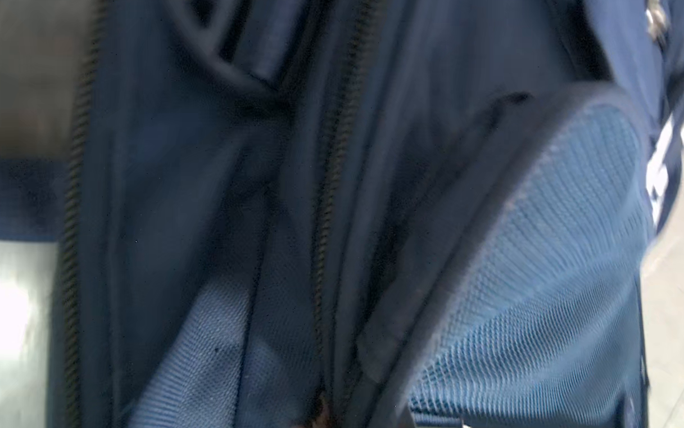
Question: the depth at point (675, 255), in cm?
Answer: 62.4

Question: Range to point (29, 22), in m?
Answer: 0.093

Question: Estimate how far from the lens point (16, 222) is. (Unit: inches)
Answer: 4.2

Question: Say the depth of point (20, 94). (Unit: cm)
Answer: 9.8

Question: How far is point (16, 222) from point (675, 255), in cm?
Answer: 84.4

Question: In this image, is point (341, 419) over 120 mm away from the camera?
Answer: No

